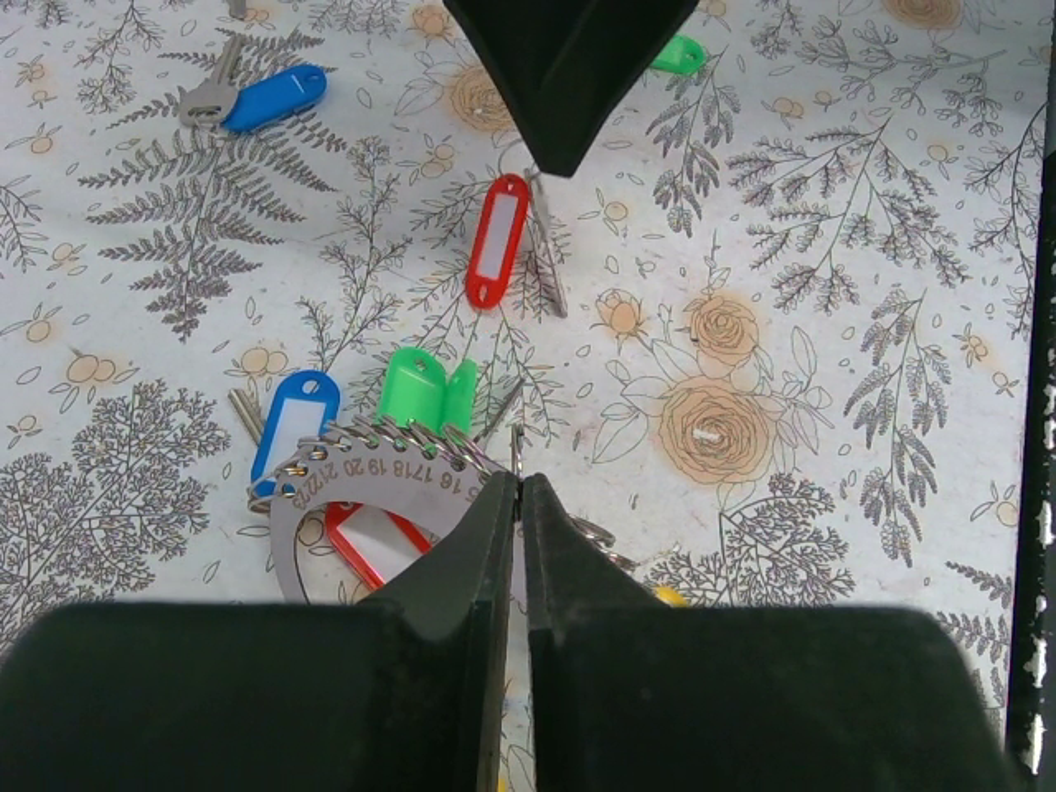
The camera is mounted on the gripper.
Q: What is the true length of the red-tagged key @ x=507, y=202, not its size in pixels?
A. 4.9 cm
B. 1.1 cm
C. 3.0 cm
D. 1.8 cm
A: A.
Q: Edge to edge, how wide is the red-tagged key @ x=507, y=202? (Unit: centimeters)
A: 1.5 cm
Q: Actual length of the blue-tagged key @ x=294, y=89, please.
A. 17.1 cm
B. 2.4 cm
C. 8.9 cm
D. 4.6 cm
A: D.
